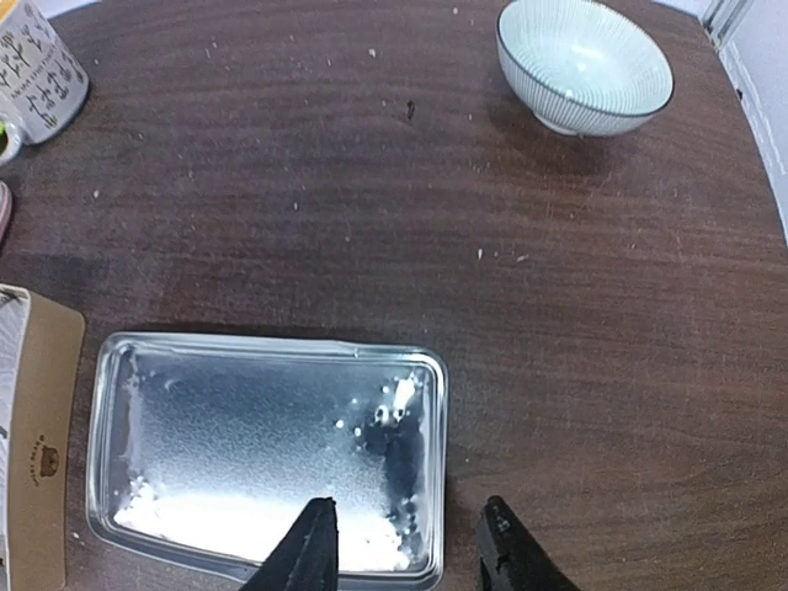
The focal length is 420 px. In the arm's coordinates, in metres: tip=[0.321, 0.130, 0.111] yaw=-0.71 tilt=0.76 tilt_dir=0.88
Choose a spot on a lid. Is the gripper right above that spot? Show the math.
Lid: pixel (219, 431)
Spot straight below the gripper: (411, 479)
Gap right in the picture ≈ -0.098 m
Gap up in the picture ≈ 0.020 m
Picture right, in the arm's axes = (cos(yaw), sin(yaw)) = (cos(-0.71), sin(-0.71)) = (0.758, -0.652)
Picture up, in the arm's axes = (-sin(yaw), cos(yaw)) = (0.652, 0.758)
Move = gap right × picture right + gap up × picture up = -0.098 × (0.758, -0.652) + 0.020 × (0.652, 0.758) = (-0.061, 0.079) m
Goal = tip + move = (0.321, 0.130) + (-0.061, 0.079) = (0.260, 0.209) m
Distance to move = √((-0.061)² + 0.079²) = 0.100 m
Lined up (within 0.02 m)? 0.100 ≥ 0.02, so no
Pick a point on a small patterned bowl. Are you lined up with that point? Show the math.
Small patterned bowl: pixel (589, 73)
Spot straight below the gripper: (411, 479)
Gap right in the picture ≈ 0.128 m
Gap up in the picture ≈ 0.238 m
Picture right, in the arm's axes = (cos(yaw), sin(yaw)) = (cos(-0.71), sin(-0.71)) = (0.758, -0.652)
Picture up, in the arm's axes = (-sin(yaw), cos(yaw)) = (0.652, 0.758)
Move = gap right × picture right + gap up × picture up = 0.128 × (0.758, -0.652) + 0.238 × (0.652, 0.758) = (0.252, 0.097) m
Goal = tip + move = (0.321, 0.130) + (0.252, 0.097) = (0.573, 0.227) m
Distance to move = √(0.252² + 0.097²) = 0.270 m
Lined up (within 0.02 m)? 0.270 ≥ 0.02, so no
